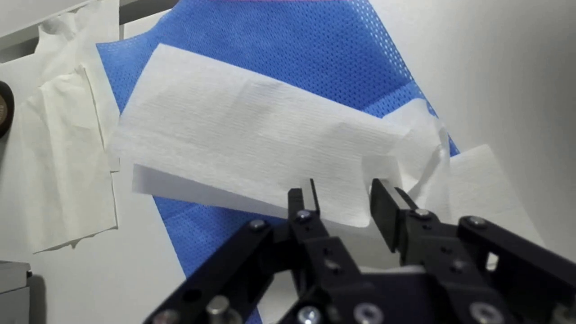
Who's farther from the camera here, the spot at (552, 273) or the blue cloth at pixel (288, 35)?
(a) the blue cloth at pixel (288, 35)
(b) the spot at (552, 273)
a

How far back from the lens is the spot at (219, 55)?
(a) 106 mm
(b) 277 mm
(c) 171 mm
b

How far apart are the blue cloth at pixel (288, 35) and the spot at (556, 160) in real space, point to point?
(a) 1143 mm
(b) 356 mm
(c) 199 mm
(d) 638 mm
c

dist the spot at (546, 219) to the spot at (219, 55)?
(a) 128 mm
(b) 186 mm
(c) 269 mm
c

